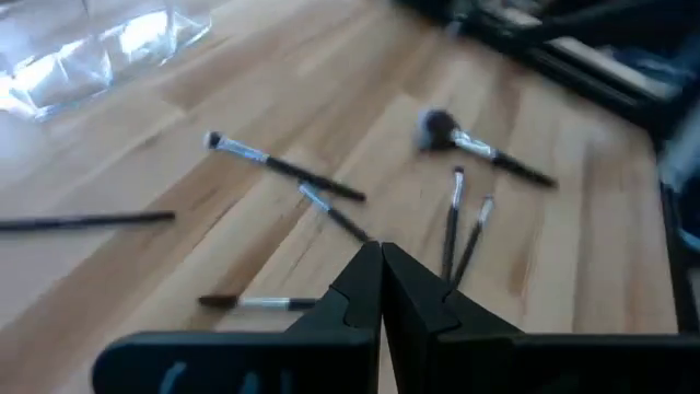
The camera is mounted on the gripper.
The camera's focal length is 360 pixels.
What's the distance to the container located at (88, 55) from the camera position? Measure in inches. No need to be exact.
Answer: roughly 12 inches
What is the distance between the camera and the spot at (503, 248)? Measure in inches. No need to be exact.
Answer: roughly 12 inches
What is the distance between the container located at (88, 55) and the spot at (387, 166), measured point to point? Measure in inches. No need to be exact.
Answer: roughly 11 inches
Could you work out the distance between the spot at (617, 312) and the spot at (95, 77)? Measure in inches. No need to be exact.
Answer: roughly 19 inches
